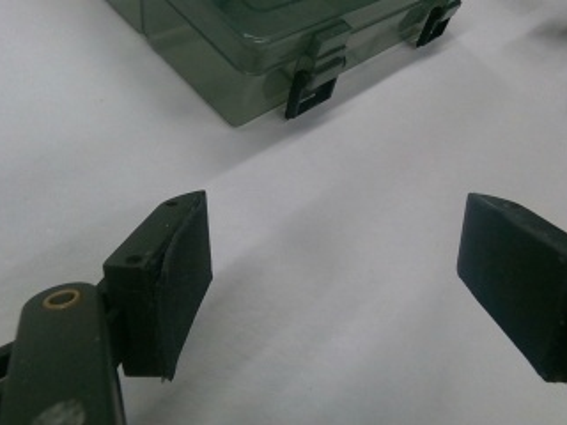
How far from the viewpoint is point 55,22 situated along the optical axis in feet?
0.56

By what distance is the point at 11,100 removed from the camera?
14.6 centimetres

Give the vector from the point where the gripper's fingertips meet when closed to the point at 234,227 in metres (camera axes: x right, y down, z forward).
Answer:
(-0.032, 0.004, 0.033)

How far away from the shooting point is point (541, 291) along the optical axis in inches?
2.82

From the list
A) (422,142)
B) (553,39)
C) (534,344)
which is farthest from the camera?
(553,39)

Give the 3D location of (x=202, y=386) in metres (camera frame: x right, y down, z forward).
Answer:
(-0.024, 0.052, 0.115)

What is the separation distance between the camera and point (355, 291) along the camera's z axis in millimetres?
144

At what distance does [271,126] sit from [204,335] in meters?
0.10

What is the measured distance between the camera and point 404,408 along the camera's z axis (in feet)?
0.42

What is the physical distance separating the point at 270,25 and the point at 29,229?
0.10 meters

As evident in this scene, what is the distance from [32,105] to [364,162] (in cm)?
13.7

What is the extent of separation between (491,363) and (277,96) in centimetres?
13.8

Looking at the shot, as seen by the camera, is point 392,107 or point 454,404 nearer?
point 454,404

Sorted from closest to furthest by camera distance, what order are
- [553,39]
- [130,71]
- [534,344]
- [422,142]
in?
1. [534,344]
2. [130,71]
3. [422,142]
4. [553,39]

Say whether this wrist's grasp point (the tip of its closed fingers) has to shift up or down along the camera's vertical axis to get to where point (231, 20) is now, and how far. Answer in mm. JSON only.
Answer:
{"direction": "up", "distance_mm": 68}

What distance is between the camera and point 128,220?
13.5 centimetres

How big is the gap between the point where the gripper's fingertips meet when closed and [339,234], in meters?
0.04

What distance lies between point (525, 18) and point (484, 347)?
29.4 cm

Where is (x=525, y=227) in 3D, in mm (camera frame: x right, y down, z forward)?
(50, 3, 77)

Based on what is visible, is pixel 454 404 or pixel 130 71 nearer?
pixel 454 404

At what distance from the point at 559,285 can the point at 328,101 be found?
0.479ft

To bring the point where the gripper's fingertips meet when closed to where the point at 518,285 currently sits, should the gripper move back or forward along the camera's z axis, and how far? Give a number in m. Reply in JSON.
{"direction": "back", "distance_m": 0.033}

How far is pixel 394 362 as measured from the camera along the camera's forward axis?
0.14m

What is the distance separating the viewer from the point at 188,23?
142 mm

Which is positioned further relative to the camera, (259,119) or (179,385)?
(259,119)

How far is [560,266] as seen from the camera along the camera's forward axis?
67mm

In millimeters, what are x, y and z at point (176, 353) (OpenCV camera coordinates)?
(-21, 28, 76)
